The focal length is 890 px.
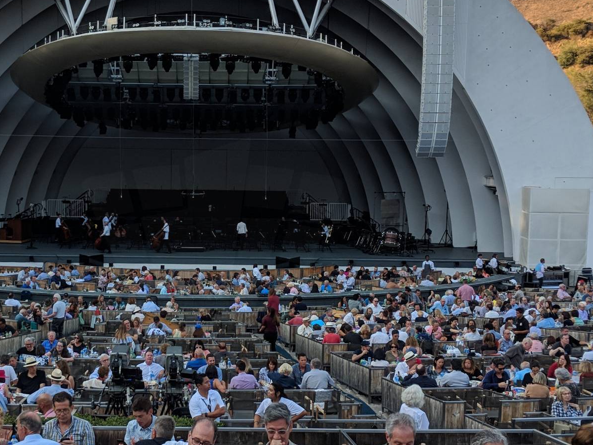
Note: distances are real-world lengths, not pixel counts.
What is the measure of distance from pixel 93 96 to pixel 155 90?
86.1 inches

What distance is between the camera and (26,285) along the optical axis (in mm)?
21707

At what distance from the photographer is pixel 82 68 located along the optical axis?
31.2 meters

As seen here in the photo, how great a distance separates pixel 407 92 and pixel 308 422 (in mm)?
22878

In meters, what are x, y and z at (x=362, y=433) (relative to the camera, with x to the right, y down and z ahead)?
(0.54, 1.76, 7.49)

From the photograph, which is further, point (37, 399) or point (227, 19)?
point (227, 19)

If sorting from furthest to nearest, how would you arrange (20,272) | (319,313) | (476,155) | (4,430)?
(476,155) > (20,272) > (319,313) > (4,430)

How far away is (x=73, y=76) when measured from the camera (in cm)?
3046

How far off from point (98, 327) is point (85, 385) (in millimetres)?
6033

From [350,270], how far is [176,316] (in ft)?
22.0

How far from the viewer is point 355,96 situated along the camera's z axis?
3108cm

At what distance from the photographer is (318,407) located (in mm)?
9680

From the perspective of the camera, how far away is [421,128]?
88.7 feet

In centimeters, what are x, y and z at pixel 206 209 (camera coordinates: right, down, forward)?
(-456, -67, 4436)

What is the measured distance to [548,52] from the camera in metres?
27.7

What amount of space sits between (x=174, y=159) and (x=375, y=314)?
96.3 ft

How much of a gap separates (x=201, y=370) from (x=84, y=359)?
1759mm

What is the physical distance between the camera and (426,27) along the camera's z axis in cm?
2617

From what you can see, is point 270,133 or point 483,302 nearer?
point 483,302

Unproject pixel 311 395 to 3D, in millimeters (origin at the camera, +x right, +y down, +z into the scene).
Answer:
(160, 1932, 9933)

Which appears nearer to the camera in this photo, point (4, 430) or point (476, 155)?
point (4, 430)

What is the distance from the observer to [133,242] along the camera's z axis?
1280 inches

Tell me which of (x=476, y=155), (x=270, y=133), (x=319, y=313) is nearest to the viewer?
(x=319, y=313)
